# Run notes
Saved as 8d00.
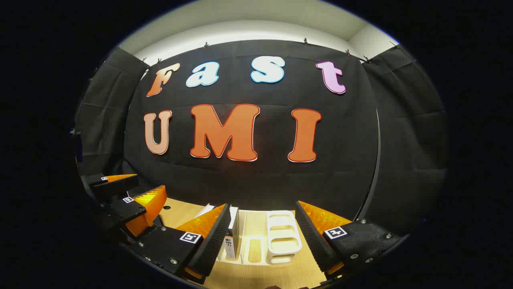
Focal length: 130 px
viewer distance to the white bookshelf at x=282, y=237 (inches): 12.2
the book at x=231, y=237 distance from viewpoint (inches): 11.1
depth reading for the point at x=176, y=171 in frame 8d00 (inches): 26.3
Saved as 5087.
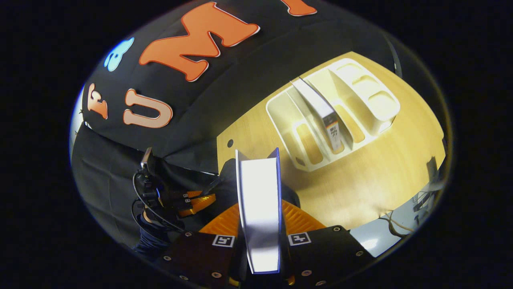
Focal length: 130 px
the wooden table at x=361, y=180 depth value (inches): 11.1
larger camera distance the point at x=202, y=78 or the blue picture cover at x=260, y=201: point at x=202, y=78
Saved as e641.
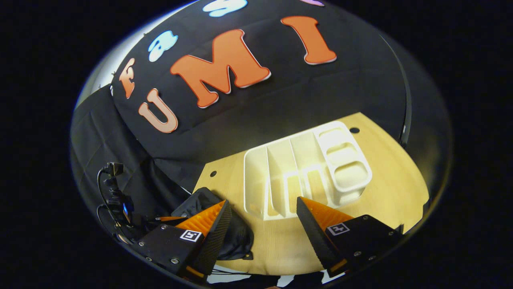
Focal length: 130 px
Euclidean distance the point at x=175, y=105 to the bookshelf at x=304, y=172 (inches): 27.5
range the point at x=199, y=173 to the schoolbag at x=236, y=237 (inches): 31.4
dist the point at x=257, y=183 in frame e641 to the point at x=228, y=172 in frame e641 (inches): 12.2
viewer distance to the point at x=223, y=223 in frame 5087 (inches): 3.5
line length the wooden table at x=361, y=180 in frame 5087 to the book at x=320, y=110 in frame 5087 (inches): 11.0
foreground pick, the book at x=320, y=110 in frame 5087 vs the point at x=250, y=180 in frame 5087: point at x=250, y=180 in frame 5087
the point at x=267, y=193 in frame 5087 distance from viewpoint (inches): 3.8
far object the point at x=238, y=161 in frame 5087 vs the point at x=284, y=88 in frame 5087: point at x=284, y=88 in frame 5087
